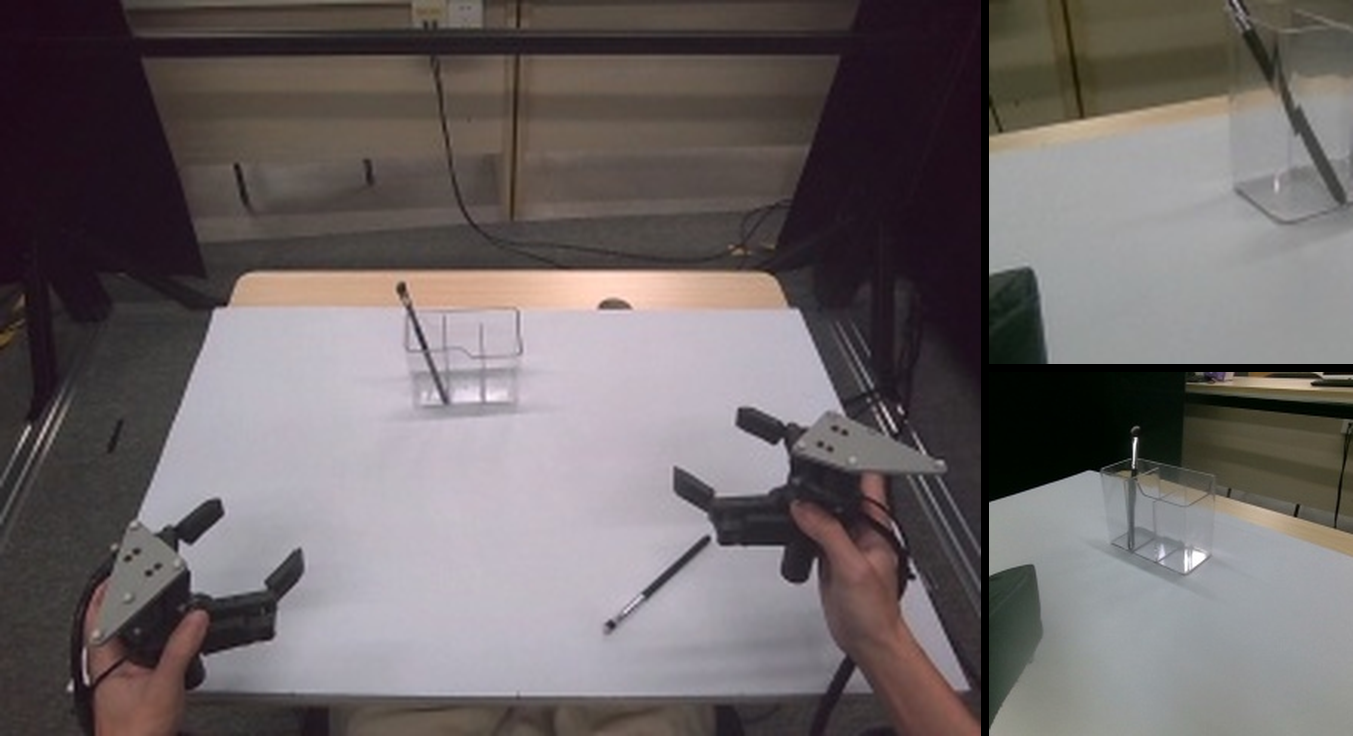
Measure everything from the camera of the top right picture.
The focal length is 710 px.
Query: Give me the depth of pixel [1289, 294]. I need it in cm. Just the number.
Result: 30.3
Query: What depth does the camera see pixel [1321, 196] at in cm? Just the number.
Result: 36.1
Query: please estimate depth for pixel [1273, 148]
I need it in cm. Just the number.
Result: 35.3
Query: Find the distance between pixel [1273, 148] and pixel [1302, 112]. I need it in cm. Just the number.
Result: 2.5
